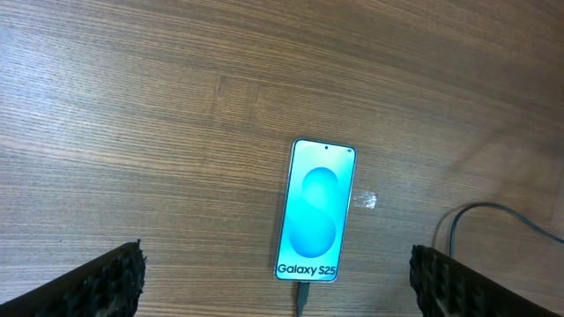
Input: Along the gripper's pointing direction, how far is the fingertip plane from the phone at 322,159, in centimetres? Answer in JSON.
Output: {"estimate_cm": 19.3}
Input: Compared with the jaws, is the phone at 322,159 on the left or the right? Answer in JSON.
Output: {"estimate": "right"}
